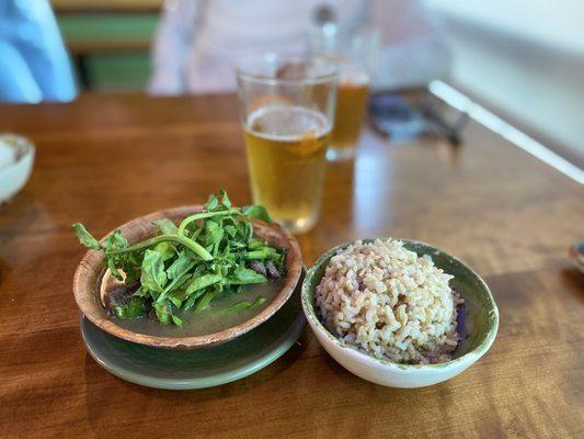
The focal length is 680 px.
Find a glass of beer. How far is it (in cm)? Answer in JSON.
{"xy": [287, 133], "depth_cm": 55.9}
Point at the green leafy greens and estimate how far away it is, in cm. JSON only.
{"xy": [187, 260], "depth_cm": 44.8}
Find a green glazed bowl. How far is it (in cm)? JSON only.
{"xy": [413, 374], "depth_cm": 39.2}
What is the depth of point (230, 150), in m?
0.745
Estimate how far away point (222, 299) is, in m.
0.456
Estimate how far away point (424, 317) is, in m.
0.418
